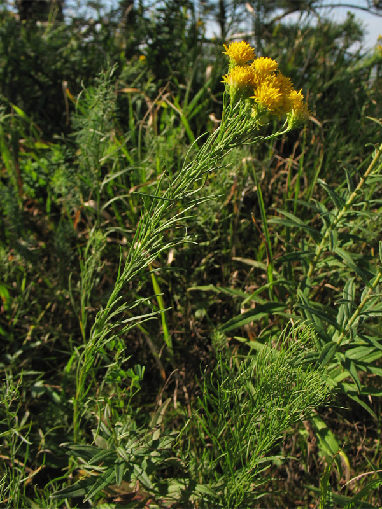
The yellow flower cluster at pixel (262, 86) and pixel (195, 316): distance? Use centimetres. Just the number.
17.1
what is distance between the green leaf at pixel (253, 315) and pixel (127, 154)
Use centimetres. Just the number.
14.1
Depth of the yellow flower cluster at pixel (262, 86) from the viewer? Use centimetres. Just the number.
21.5
What's the depth to pixel (127, 154)? Use centimetres. Just the number.
37.4
Answer this for the image: the green leaf at pixel (253, 315) closer to the camera than pixel (25, 313)? Return a boolean.
True
Find the depth of pixel (195, 316). Use centimetres. Just the number.
34.9
What is the depth value of pixel (232, 306)? Use centimetres. Just the number.
35.7
